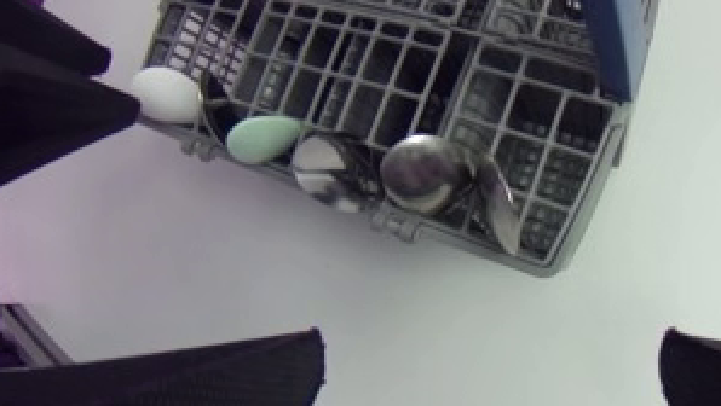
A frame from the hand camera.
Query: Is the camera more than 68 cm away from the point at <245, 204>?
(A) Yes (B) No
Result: (B)
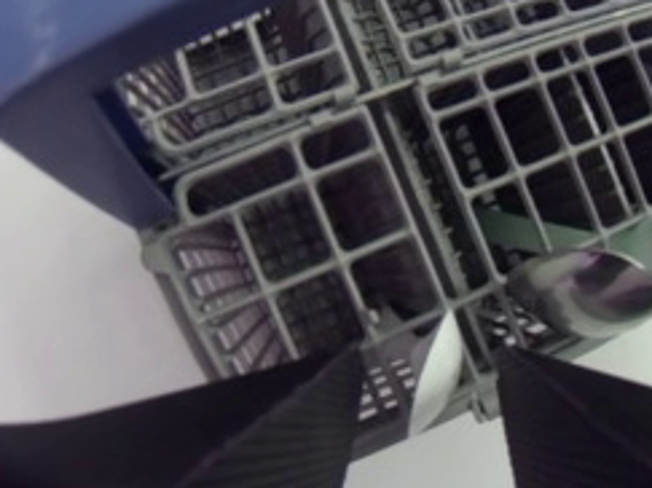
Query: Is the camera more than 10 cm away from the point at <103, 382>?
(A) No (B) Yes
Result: (B)
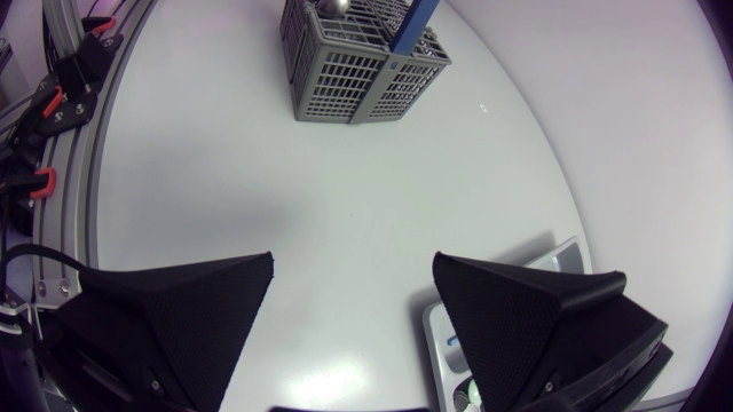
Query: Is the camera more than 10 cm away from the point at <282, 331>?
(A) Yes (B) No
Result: (A)
